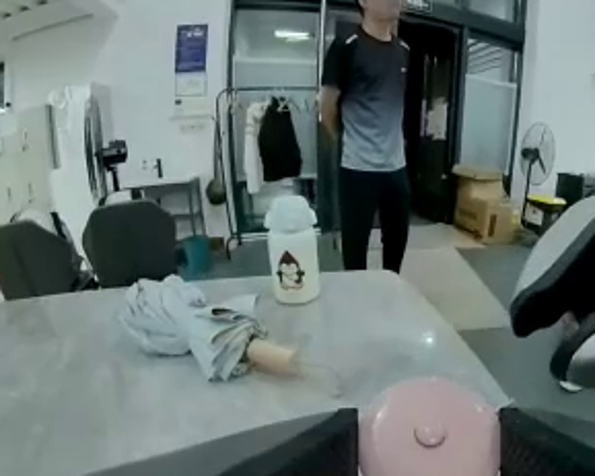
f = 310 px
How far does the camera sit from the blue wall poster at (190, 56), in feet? 9.3 feet or so.
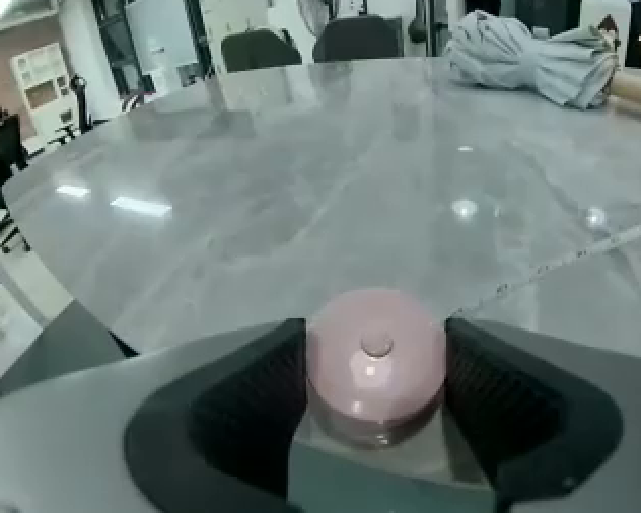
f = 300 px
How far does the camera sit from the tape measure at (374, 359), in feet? 0.3 feet or so.
